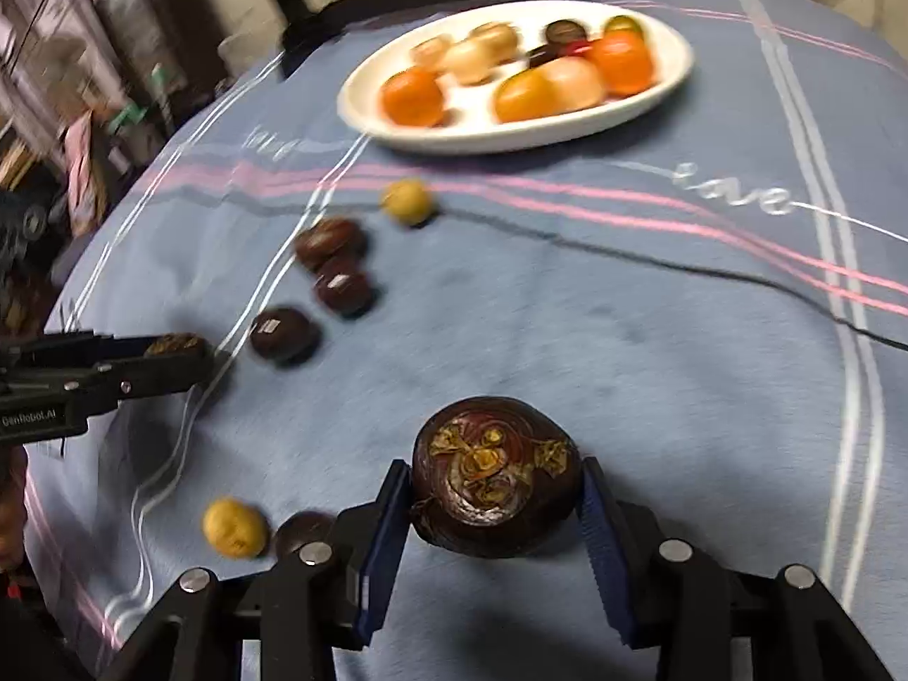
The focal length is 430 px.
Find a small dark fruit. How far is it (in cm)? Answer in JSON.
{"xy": [497, 473], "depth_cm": 10.4}
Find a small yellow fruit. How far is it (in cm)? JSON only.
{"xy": [235, 527], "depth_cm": 14.5}
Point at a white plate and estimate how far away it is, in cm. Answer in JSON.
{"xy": [469, 131], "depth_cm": 20.2}
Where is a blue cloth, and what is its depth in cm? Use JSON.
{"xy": [775, 435], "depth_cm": 13.5}
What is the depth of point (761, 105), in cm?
21.8
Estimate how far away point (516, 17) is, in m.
0.310
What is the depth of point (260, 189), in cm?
28.4
